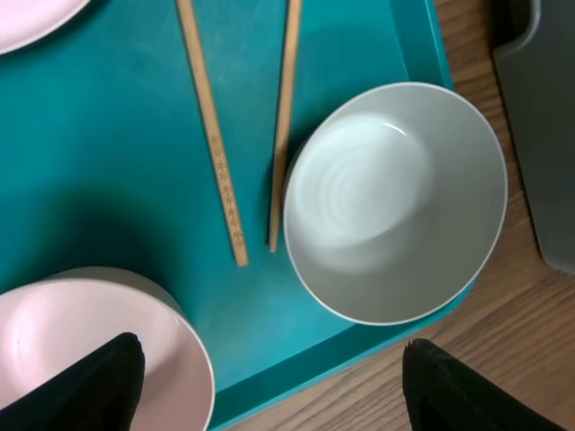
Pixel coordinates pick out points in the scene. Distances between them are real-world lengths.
- Straight-line distance, the spot at pixel [566, 194] to the spot at pixel [443, 230]? No need to be exact.
- 8 centimeters
- What is the distance between the camera and the spot at pixel [218, 122]? No need to be exact.
- 20 centimeters
- Can you tell if the spot at pixel [285, 159] is more than 50 centimeters away from the camera? Answer yes or no.
- no
- what depth is the spot at pixel [325, 143] at
No need to be exact.
- 21 centimeters
- What is the depth value of the spot at pixel [362, 217]? No need to be exact.
- 23 centimeters
- The spot at pixel [566, 194] is how far from the camera? No need to be exact.
- 24 centimeters
